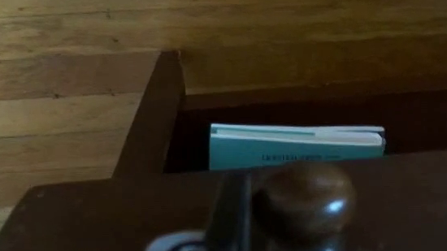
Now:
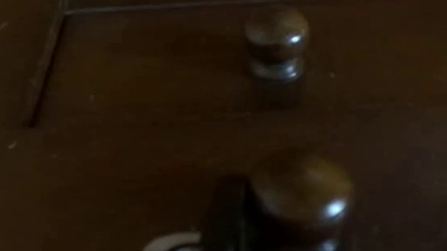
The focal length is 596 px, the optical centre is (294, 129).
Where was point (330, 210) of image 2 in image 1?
moved
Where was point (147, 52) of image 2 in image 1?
out of view
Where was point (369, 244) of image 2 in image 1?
moved
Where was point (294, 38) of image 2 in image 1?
out of view
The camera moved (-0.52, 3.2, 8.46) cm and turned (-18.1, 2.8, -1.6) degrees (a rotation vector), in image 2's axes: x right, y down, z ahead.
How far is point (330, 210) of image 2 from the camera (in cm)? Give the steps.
Match in image 1: it moved, so can't triangulate
Depth by eye ≈ 15.7 cm
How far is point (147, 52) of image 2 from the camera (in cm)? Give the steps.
Match in image 1: out of view, so can't triangulate
Depth by eye ≈ 24.6 cm
